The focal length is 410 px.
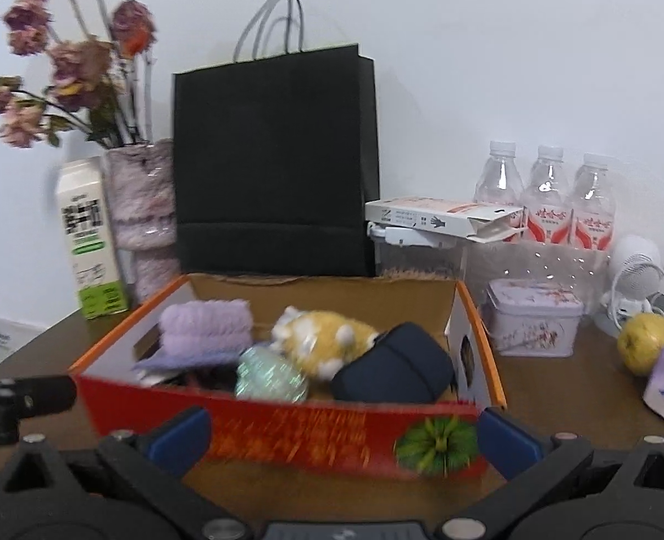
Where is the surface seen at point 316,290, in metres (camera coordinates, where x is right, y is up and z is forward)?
(-0.017, -0.023, 0.459)

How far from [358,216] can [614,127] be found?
1.189 ft

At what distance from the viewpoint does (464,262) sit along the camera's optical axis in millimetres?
434

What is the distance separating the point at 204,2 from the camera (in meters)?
0.506

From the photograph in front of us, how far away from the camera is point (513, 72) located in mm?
437

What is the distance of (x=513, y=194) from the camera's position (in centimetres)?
45.9

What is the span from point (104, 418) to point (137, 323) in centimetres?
11.2

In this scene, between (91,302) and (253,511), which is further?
(91,302)

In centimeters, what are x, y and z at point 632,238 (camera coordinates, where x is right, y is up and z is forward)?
(38.2, 5.0, 41.9)

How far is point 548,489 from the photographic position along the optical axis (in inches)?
2.33

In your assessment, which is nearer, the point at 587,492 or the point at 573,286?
the point at 587,492

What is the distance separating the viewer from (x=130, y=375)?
340 mm

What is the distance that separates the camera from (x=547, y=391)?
0.342 m

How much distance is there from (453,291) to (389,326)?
8.3 centimetres

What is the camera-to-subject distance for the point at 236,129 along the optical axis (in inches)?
17.73

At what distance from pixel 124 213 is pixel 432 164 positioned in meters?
0.415

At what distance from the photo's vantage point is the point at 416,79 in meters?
0.477

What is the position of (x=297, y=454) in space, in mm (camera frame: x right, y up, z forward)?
(-25, -125, 258)

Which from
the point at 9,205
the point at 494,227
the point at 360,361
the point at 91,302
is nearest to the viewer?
the point at 360,361

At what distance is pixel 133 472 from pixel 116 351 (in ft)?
1.015

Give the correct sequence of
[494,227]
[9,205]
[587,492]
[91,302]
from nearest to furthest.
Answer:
[587,492], [494,227], [91,302], [9,205]

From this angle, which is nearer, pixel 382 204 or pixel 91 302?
pixel 382 204

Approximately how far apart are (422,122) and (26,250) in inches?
35.84
